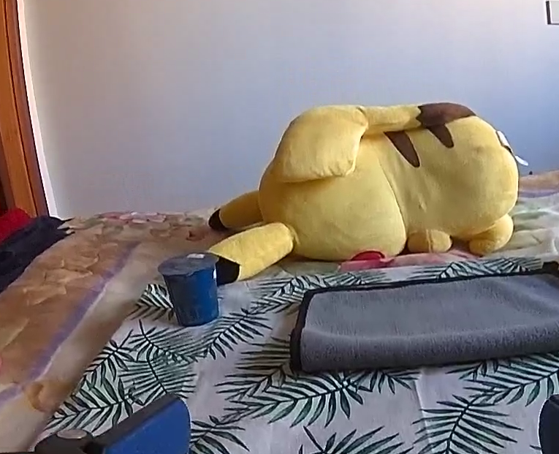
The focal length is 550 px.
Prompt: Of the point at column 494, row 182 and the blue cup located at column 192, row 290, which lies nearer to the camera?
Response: The blue cup located at column 192, row 290

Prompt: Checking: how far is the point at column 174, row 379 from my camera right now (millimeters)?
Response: 488 millimeters

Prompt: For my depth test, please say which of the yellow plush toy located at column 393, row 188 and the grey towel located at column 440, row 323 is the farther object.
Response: The yellow plush toy

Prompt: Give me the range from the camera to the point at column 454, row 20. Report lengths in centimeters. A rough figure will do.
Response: 162 centimeters

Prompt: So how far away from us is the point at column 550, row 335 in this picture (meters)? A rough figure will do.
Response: 0.43 meters

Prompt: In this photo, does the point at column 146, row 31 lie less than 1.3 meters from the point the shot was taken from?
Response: No

